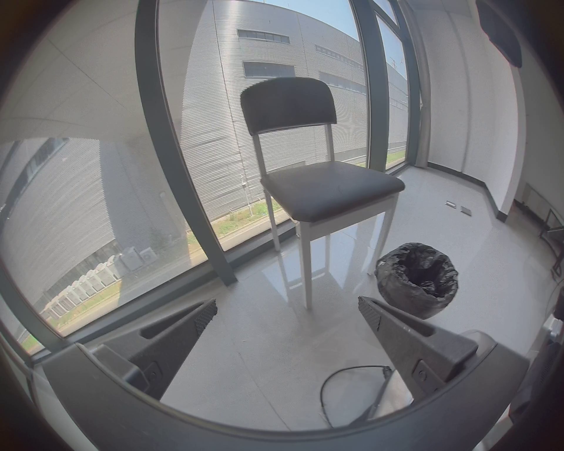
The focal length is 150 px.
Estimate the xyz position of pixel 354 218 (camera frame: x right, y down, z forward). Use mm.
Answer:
(188, -22, 374)

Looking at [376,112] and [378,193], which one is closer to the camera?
[378,193]

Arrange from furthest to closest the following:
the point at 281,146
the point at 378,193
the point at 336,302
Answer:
1. the point at 281,146
2. the point at 336,302
3. the point at 378,193

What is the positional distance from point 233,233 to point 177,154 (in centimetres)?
48.8

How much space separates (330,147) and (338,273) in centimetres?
58.7

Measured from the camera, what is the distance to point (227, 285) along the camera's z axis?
0.682m

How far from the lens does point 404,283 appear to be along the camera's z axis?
316mm

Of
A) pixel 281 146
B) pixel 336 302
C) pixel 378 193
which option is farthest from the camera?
pixel 281 146

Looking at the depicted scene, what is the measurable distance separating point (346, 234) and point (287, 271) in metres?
0.435

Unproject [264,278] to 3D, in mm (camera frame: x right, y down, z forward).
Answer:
(-88, 250, 706)

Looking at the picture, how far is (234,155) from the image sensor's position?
2.032ft

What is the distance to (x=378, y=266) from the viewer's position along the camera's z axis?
45.4 centimetres

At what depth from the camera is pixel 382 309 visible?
0.200ft

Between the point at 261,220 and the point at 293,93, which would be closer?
the point at 293,93

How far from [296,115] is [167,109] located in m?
0.447

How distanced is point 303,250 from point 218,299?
0.531 m

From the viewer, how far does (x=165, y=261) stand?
61.4 centimetres

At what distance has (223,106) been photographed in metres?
0.493

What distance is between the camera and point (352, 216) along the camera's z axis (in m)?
0.363

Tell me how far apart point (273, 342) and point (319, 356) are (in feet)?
0.546

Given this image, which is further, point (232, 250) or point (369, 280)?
point (232, 250)

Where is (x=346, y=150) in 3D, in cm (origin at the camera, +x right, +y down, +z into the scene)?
(49.7, -58.9, 105.1)

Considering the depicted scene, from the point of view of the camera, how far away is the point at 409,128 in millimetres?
1658
